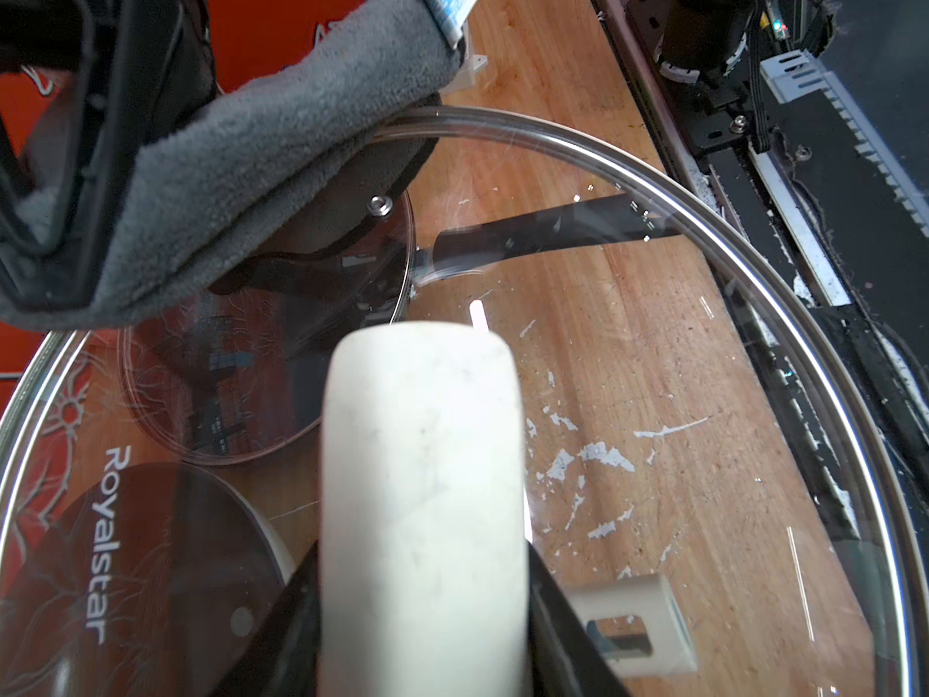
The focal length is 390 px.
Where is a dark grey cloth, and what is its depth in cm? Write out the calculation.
Pixel: (228, 178)
Edges: (182, 128), (249, 254)
Apparent span = √((249 - 182)² + (254 - 128)²) = 143 px
Actual span ≈ 3.7 cm
Depth = focal length · actual span / apparent span = 390 · 3.7 / 143 = 10.1 cm
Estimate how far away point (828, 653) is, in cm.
22.7
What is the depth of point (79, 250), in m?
0.094
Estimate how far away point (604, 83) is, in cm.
39.8
